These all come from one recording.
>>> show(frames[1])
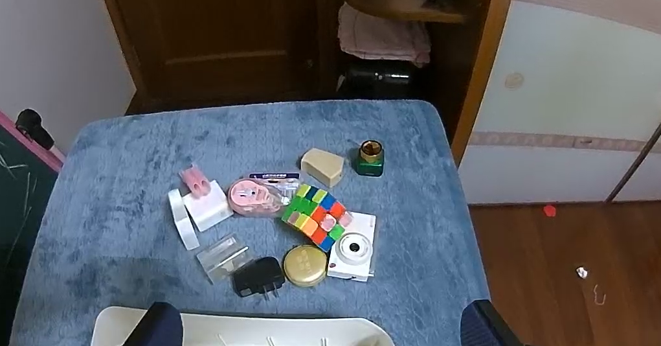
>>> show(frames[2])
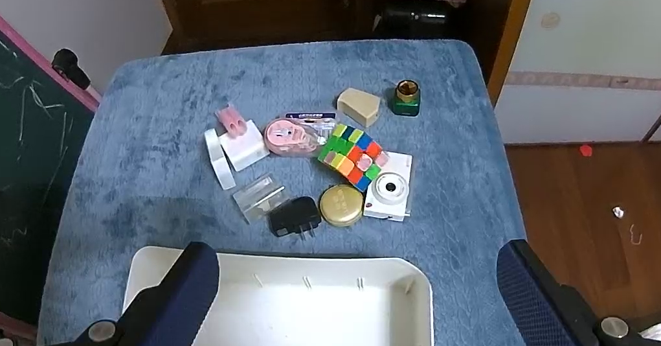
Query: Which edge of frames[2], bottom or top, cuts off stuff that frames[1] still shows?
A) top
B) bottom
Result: A
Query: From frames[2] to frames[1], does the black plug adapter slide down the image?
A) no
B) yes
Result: B
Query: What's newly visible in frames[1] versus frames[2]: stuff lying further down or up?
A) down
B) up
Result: B
